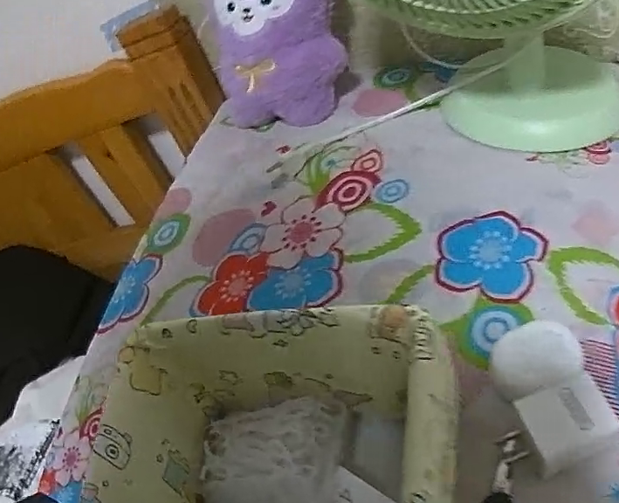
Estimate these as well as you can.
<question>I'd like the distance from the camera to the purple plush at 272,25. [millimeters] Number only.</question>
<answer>481</answer>
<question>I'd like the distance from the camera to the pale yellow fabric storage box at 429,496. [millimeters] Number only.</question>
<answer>167</answer>
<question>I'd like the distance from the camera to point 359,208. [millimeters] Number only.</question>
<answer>430</answer>
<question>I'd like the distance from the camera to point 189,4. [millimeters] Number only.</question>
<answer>579</answer>
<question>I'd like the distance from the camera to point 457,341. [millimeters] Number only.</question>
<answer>315</answer>
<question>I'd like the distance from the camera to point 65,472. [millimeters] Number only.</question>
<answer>355</answer>
